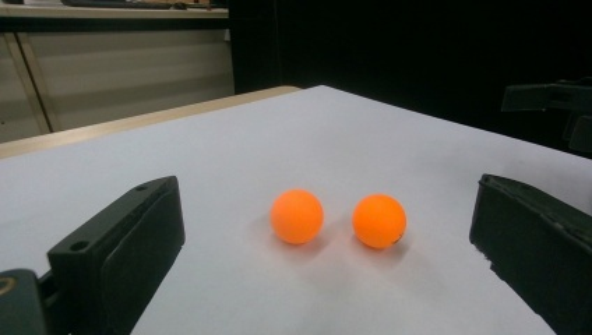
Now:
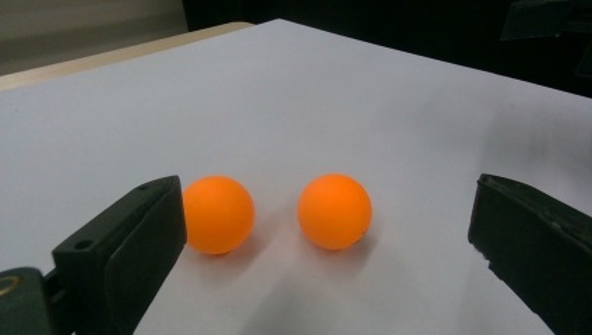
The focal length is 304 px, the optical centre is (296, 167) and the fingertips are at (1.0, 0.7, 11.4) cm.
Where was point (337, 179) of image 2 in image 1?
[381, 197]
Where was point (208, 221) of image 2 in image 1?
[291, 219]
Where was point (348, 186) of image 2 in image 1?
[390, 202]
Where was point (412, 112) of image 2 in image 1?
[437, 161]
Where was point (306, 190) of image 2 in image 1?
[359, 204]
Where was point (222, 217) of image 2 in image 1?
[303, 215]
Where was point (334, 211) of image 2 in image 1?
[380, 217]
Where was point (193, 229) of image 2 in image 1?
[279, 224]
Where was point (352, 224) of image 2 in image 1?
[392, 228]
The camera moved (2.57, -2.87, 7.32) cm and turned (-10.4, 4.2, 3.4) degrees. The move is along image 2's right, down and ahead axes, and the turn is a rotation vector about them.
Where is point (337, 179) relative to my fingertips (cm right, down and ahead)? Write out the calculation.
Same point in image 1: (381, 197)
Lens distortion: small
Corrected for the turn = (381, 197) rotated by (10.4, -4.2, -3.4) degrees = (357, 137)
Shift in y = 137 - 179 = -42 px
Pixels from centre = 137 - 167 = -30 px
Depth = (focal length * move down - pixels from centre * move ahead) / shift = (304 * (-2.87) - (-30) * 7.32) / (-42) = (-872.48 - (-219.6)) / (-42) = -652.88 / (-42) = 15.5 cm
Right of the camera = (x - centre x) * depth / focal length = (337 - 296) * 15.5 / 304 = 2.1 cm
Down from the camera = (y - centre y) * depth / focal length = (179 - 167) * 15.5 / 304 = 0.6 cm
From the fingertips = (right, down, depth) - fingertips = (2.1, 0.6, 15.5) - (1.0, 0.7, 11.4) = (1.1, -0.1, 4.1) cm
Is that point where the fingertips would close? no
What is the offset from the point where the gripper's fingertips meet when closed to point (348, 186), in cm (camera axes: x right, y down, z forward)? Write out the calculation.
Same point in image 1: (390, 202)
Lens distortion: small
Corrected for the turn = (390, 202) rotated by (10.4, -4.2, -3.4) degrees = (366, 142)
Shift in y = 142 - 186 = -44 px
Pixels from centre = 142 - 167 = -25 px
Depth = (focal length * move down - pixels from centre * move ahead) / shift = (304 * (-2.87) - (-25) * 7.32) / (-44) = (-872.48 - (-183)) / (-44) = -689.48 / (-44) = 15.7 cm
Right of the camera = (x - centre x) * depth / focal length = (348 - 296) * 15.7 / 304 = 2.7 cm
Down from the camera = (y - centre y) * depth / focal length = (186 - 167) * 15.7 / 304 = 1.0 cm
From the fingertips = (right, down, depth) - fingertips = (2.7, 1.0, 15.7) - (1.0, 0.7, 11.4) = (1.7, 0.3, 4.3) cm
Is that point where the fingertips would close? no
